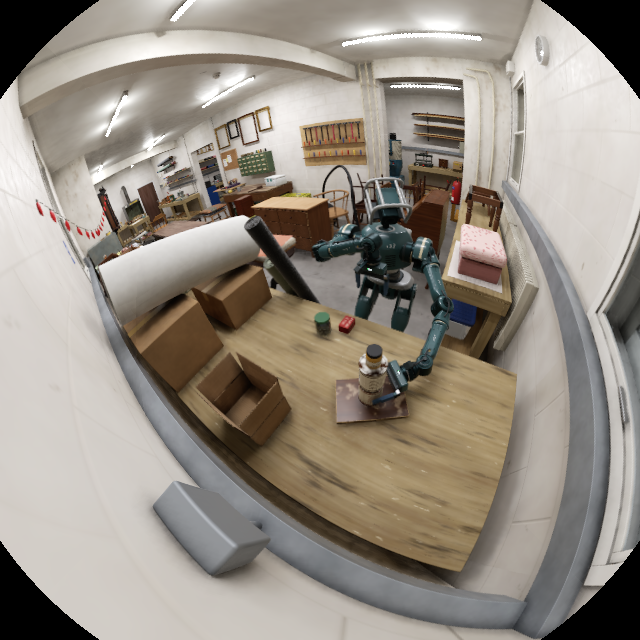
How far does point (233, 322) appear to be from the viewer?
1.155m

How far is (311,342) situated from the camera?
42.18 inches

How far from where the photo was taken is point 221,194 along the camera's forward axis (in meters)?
8.148

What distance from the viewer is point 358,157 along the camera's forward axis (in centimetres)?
332.6

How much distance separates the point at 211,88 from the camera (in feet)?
6.801

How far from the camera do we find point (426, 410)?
0.756 meters

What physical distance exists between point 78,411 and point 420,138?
25.214ft

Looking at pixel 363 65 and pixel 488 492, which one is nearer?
pixel 488 492

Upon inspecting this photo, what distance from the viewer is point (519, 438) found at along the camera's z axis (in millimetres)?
657

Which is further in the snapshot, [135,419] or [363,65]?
[363,65]

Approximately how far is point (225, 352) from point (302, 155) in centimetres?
438.3

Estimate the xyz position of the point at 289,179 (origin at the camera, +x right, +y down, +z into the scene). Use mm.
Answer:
(-658, -3029, 4401)

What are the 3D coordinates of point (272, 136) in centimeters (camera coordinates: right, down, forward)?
(-99.7, -385.2, 379.5)

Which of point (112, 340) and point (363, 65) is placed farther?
point (363, 65)

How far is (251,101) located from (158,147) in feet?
13.201

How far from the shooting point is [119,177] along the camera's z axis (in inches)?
225.25

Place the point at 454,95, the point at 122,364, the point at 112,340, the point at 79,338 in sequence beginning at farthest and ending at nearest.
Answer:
1. the point at 454,95
2. the point at 112,340
3. the point at 122,364
4. the point at 79,338

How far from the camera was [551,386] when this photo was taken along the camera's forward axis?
56.8 centimetres

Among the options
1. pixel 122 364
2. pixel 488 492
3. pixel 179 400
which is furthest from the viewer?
pixel 179 400

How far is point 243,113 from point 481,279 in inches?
223.68

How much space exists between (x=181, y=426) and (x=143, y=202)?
11183 mm

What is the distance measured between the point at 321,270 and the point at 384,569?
10.120 ft

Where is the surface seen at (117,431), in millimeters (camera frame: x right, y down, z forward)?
(-358, 197, 270)
